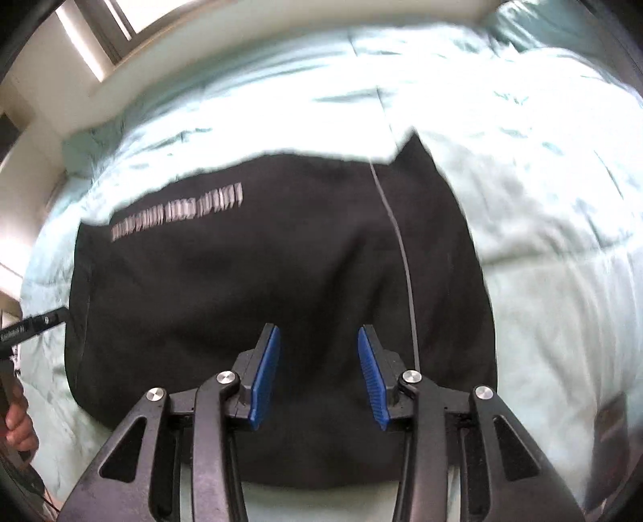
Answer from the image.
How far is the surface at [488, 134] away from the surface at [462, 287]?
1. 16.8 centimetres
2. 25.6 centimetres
2. 25.6 centimetres
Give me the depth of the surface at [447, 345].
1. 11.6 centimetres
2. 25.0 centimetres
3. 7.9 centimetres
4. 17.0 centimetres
4. 17.0 centimetres
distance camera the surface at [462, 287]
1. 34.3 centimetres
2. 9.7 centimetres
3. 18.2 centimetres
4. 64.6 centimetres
3. 18.2 centimetres
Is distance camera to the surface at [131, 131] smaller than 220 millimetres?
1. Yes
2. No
2. No
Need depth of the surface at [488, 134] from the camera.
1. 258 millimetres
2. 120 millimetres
1. 258 millimetres
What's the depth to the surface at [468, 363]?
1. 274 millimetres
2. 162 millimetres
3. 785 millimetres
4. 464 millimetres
2. 162 millimetres
